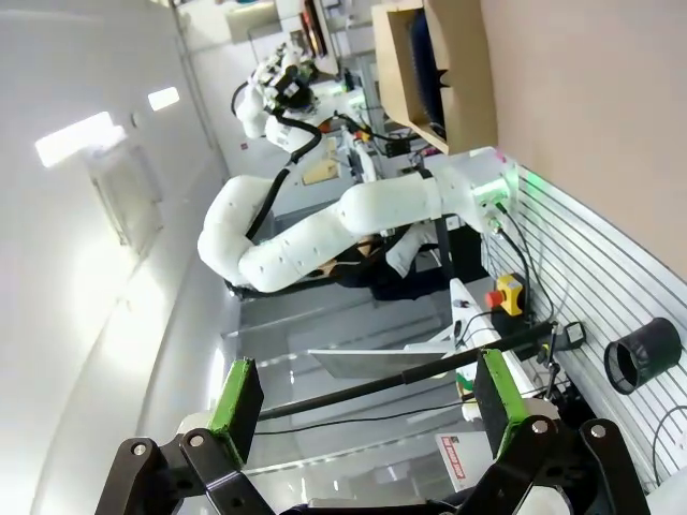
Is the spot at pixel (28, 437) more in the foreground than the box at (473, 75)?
no
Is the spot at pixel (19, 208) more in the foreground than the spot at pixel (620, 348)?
no
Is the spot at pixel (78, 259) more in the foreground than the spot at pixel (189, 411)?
yes
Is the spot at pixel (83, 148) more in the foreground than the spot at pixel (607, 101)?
no
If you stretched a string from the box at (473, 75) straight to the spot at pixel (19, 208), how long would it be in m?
2.14 m
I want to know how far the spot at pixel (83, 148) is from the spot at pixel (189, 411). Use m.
2.12 m
